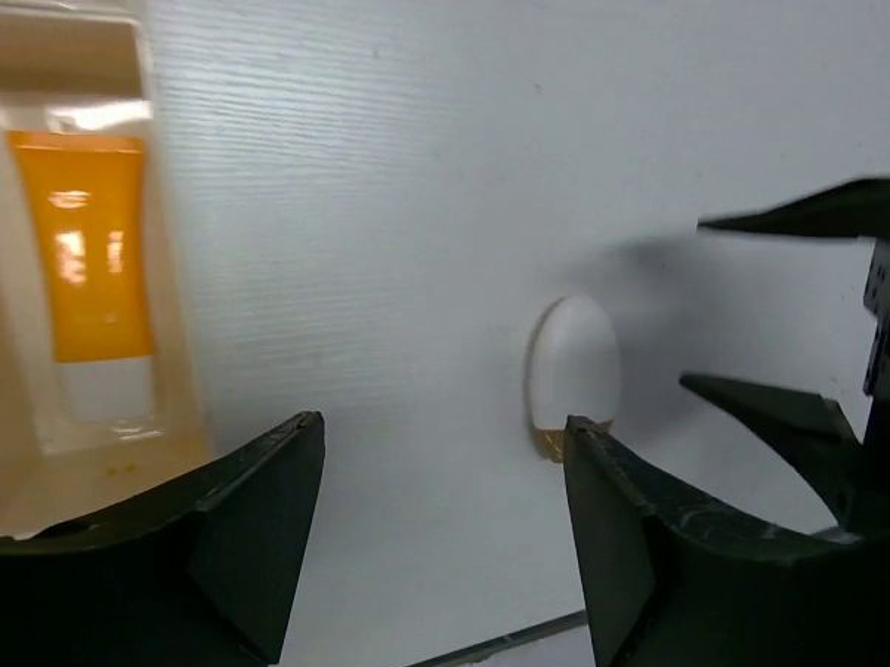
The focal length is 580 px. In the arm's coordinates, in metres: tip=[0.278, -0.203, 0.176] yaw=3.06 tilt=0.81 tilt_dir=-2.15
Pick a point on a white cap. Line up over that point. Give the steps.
White cap: pixel (107, 391)
Going straight down, the gripper lands at: (308, 337)
Gap right in the image ~ -0.090 m
Gap up in the image ~ -0.017 m
Image right, in the arm's axes = (cos(yaw), sin(yaw)) = (cos(3.06), sin(3.06)) = (-0.997, 0.082)
Image up, in the arm's axes = (-sin(yaw), cos(yaw)) = (-0.082, -0.997)
Move = gap right * image right + gap up * image up = -0.090 * (-0.997, 0.082) + (-0.017) * (-0.082, -0.997) = (0.091, 0.010) m
Goal = tip + move = (0.278, -0.203) + (0.091, 0.010) = (0.369, -0.193) m
Length of the move = sqrt(0.091**2 + 0.010**2) = 0.092 m
Lined up before the move (within 0.02 m)? 0.092 >= 0.02, so no
